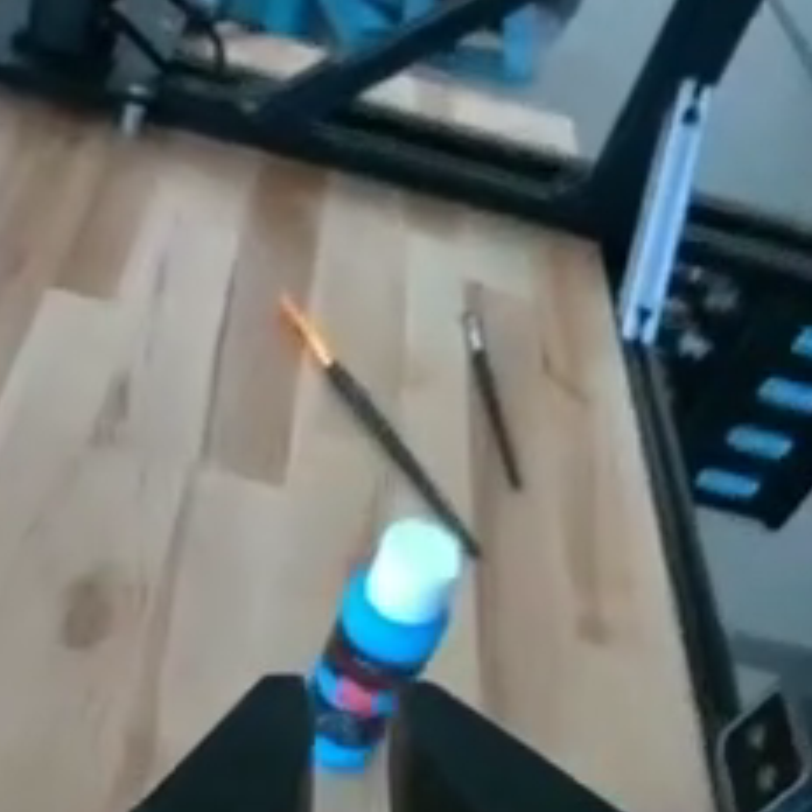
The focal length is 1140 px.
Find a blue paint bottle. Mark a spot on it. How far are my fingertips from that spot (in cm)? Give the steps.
Where the fingertips would meet: pixel (342, 743), depth: about 11.0 cm
Blue paint bottle: pixel (397, 600), depth: about 35.2 cm
Ahead = object depth - fingertip depth = 35.2 - 11.0 = 24.2 cm
Right of the fingertips: about 3.9 cm
Down from the fingertips: about -0.2 cm
Total distance = sqrt(ahead^2 + right^2 + down^2) = sqrt(24.2^2 + 3.9^2 + (-0.2)^2) = 24.5 cm
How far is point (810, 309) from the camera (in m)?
0.75
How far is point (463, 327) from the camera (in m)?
0.63
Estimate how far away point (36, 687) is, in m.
0.41
